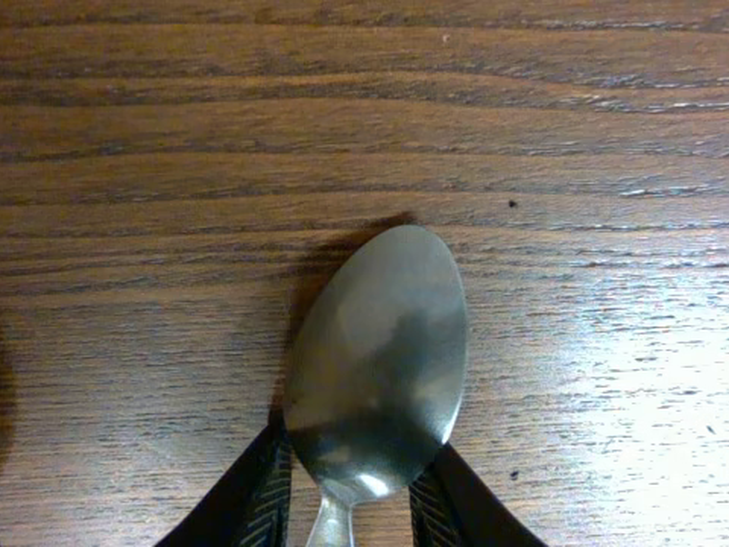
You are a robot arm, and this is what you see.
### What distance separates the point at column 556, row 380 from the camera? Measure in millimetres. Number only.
94

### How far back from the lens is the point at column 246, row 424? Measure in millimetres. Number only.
94

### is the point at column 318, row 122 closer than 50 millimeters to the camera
No.

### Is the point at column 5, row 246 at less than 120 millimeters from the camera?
Yes.

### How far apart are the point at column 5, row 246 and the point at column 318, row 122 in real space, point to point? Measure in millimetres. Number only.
54

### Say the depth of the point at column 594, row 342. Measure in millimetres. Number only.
92

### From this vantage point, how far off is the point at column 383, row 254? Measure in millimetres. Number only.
78

